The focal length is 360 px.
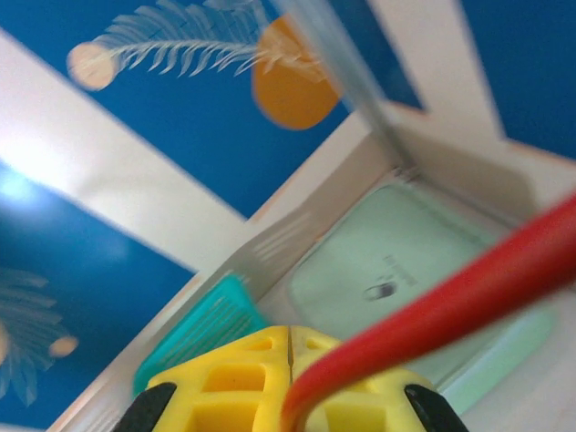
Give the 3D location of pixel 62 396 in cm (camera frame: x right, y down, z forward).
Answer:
(-39.8, 31.8, 62.2)

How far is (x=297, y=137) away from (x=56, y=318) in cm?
47.1

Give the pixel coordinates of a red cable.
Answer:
[451, 299]

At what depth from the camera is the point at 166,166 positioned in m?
0.508

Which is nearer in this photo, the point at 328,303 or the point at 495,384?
the point at 495,384

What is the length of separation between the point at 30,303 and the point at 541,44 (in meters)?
0.671

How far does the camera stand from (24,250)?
19.03 inches

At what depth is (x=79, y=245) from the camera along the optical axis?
0.511 meters

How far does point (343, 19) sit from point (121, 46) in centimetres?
27.2

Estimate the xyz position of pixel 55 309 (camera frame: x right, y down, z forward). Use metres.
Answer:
(-0.358, 0.143, 0.542)

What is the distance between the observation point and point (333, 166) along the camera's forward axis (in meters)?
0.622

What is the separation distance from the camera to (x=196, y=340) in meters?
0.611

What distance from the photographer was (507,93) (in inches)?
12.69

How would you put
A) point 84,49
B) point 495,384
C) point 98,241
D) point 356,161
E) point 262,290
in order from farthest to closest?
point 262,290 > point 356,161 > point 98,241 > point 84,49 > point 495,384

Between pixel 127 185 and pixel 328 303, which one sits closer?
pixel 328 303

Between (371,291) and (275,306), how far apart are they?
26.2 cm

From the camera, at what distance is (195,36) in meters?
0.447

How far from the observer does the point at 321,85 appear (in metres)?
0.543
